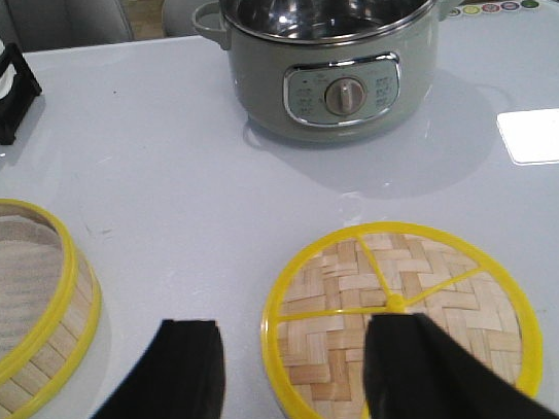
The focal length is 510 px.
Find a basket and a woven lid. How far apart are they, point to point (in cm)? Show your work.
Basket: pixel (28, 288), depth ≈ 45.8 cm
Woven lid: pixel (363, 271), depth ≈ 43.4 cm
Difference across the image ≈ 29.8 cm
Depth difference = 45.8 − 43.4 = 2.4 cm
Total distance = √(difference across the image² + depth difference²) = √(29.8² + 2.4²) = 29.9 cm
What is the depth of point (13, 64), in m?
0.675
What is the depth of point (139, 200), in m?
0.565
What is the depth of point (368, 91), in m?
0.508
